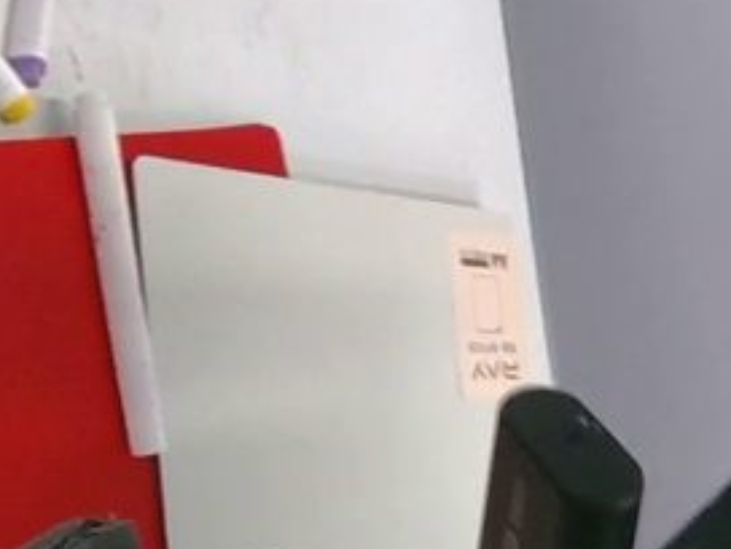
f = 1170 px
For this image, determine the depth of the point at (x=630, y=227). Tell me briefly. About 64.8 cm from the camera.
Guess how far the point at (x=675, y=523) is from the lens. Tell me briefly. It's about 63.5 cm away.
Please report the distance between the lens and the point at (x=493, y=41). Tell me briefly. It's roughly 64.3 cm from the lens.
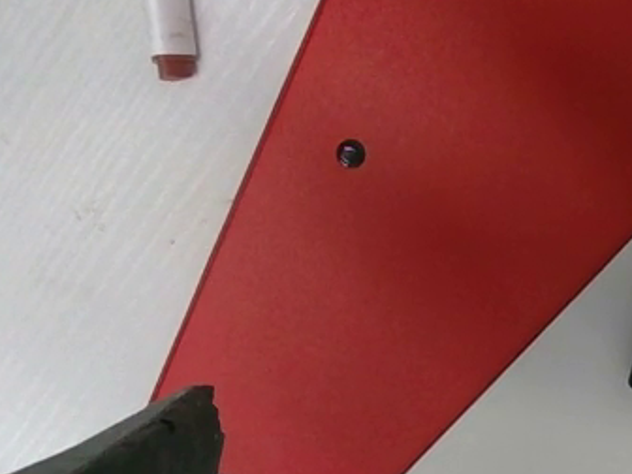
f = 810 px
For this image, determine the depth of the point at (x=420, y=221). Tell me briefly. About 23.0 cm from the camera.
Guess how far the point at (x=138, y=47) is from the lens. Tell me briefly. It's about 26.6 cm away.
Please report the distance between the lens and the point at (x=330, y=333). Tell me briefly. It's roughly 24.3 cm from the lens.
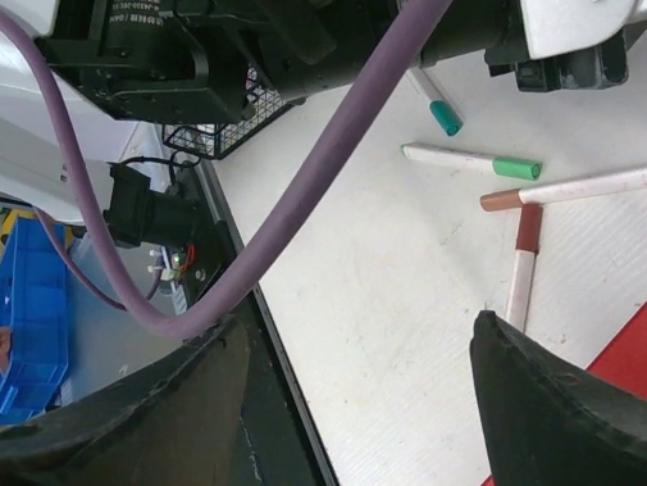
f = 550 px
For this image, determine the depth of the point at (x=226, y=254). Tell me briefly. About 62.6 cm from the camera.
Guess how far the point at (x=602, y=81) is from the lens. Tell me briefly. It's about 20.5 cm away.
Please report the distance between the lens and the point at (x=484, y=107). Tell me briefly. It's roughly 39.8 cm from the lens.
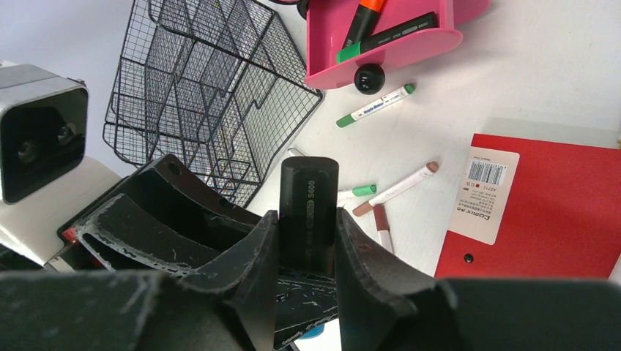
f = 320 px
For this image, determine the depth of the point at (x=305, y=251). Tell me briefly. About 13.7 cm from the camera.
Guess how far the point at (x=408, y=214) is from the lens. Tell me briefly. It's about 35.0 cm away.
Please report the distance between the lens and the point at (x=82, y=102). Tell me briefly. It's roughly 14.0 cm from the lens.
